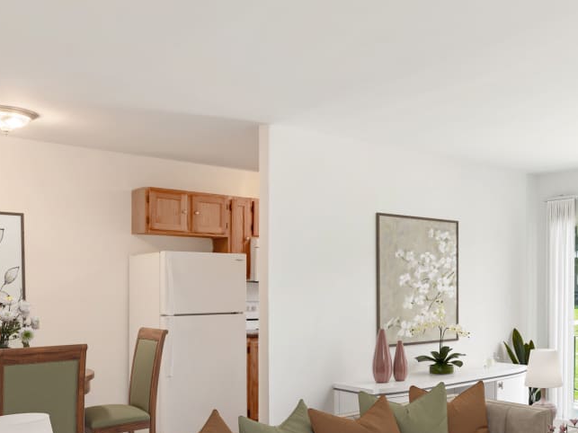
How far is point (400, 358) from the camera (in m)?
5.109
